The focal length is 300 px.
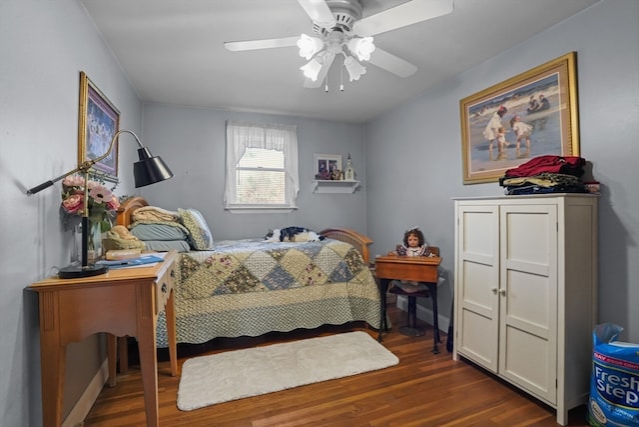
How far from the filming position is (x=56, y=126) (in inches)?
57.9

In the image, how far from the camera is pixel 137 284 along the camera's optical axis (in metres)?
1.37

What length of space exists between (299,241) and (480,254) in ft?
5.99

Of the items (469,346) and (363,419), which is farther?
(469,346)

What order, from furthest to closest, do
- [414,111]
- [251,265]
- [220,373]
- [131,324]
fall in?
[414,111] > [251,265] > [220,373] > [131,324]

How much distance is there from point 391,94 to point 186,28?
6.93 ft

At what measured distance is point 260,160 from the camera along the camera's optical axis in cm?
393

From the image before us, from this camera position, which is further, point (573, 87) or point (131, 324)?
point (573, 87)

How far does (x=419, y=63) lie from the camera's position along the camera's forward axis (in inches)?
101

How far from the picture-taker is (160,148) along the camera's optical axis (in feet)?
11.6

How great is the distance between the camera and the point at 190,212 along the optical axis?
2664mm

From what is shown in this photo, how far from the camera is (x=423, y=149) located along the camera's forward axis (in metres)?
3.28

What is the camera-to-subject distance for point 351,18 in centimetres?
167

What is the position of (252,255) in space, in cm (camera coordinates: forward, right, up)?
(265, -59, -37)

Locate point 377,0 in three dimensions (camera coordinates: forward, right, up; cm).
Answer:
(172, 33, 121)

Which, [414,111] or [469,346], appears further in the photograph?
[414,111]

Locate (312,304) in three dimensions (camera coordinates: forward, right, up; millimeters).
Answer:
(2771, -69, -837)

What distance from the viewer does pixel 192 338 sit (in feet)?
7.91

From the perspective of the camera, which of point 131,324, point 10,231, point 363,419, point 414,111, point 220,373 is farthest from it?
point 414,111

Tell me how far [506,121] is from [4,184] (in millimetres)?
3002

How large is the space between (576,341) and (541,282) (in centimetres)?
36

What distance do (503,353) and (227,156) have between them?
3.39 metres

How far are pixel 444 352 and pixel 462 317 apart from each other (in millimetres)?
388
